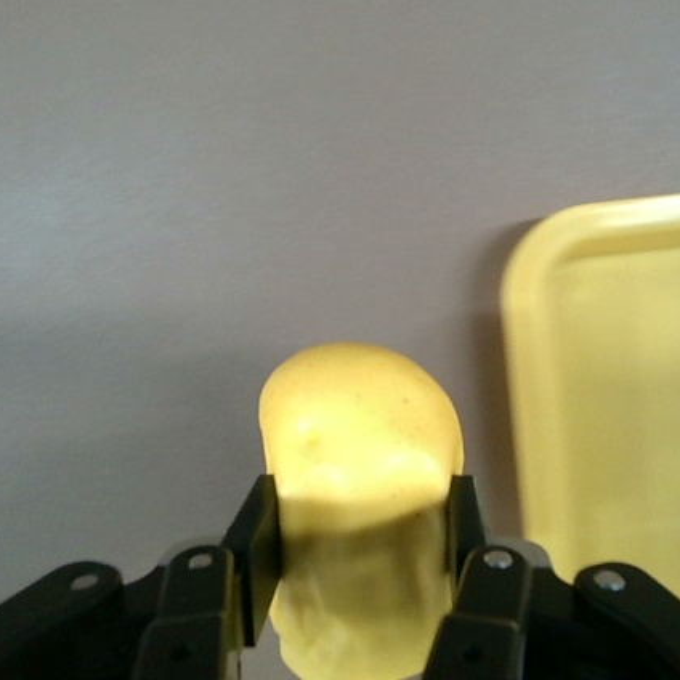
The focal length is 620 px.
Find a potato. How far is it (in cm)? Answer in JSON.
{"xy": [356, 464], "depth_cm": 14.2}
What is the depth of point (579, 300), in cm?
27.9
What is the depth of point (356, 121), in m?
0.27
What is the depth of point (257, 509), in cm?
14.1
